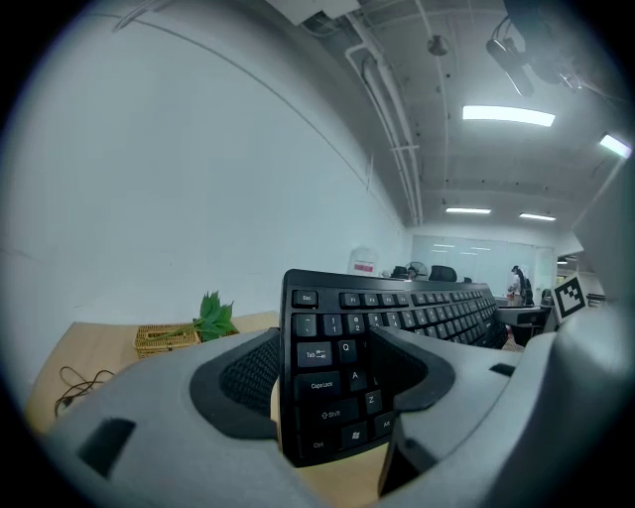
The camera is separated from the keyboard seen at (342,337) by eleven centimetres.
From where the picture was taken, the surface at (349,149) is about one hundred forty-two centimetres away.
The surface at (337,225) is at a depth of one hundred thirty-six centimetres.
Comparing the surface at (374,228) and the surface at (393,249), the smaller distance from the camera belongs to the surface at (374,228).
The camera's distance to the surface at (374,140) comes out to two hundred centimetres.
The keyboard seen at (342,337) and the surface at (374,140) sit about two hundred eighty-three centimetres from each other.
